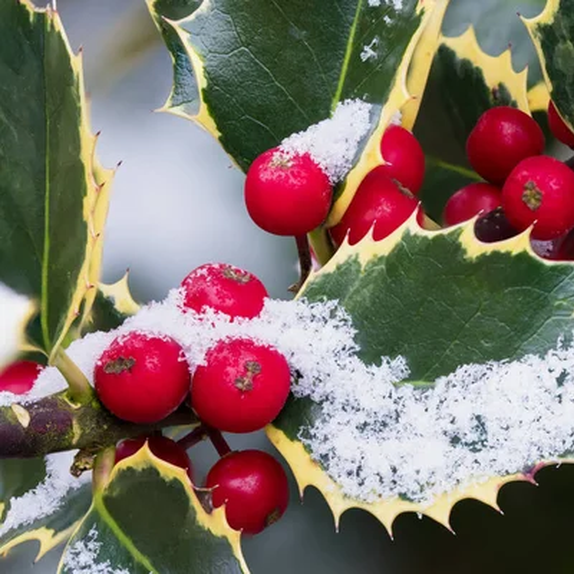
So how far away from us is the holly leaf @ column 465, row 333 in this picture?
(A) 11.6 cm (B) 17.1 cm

(A) 11.6 cm

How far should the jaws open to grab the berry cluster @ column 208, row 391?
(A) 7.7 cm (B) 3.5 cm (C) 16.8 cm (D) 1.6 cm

(D) 1.6 cm

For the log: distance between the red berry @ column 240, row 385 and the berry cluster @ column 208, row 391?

0.3 cm

